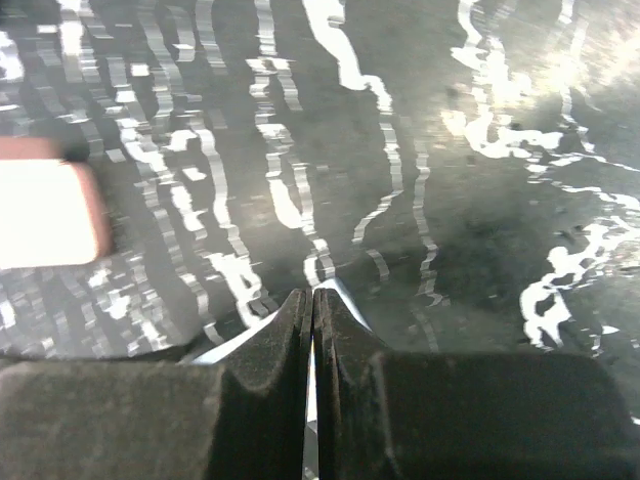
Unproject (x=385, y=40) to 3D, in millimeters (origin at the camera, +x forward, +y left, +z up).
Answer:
(163, -27, 81)

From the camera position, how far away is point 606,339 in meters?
0.150

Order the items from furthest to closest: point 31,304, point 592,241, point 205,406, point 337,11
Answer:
point 31,304 > point 337,11 > point 592,241 > point 205,406

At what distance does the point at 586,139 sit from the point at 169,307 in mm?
250

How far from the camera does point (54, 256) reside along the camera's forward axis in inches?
11.79

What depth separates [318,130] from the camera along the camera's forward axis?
18.7 centimetres

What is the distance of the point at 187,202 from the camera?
23.9cm

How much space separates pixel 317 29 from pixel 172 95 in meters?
0.096

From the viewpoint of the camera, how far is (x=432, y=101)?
0.524ft

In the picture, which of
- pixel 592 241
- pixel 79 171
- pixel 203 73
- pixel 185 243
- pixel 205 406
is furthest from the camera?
pixel 79 171

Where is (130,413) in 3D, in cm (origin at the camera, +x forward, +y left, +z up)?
(3.2, 1.5, -1.4)

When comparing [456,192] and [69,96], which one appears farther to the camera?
[69,96]

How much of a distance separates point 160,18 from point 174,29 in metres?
0.012

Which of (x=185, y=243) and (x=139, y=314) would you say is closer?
(x=185, y=243)

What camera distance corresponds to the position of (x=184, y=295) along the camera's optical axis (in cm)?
26.2

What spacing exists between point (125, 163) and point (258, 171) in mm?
106

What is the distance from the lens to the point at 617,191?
13.7 centimetres

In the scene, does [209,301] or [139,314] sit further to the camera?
[139,314]

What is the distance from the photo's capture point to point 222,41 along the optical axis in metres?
0.200

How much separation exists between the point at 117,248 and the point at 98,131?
0.262 feet

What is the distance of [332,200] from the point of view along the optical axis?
0.631ft

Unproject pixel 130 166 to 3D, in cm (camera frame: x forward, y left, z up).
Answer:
(25.6, 12.0, 4.7)

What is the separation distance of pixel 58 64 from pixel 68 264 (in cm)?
15.0
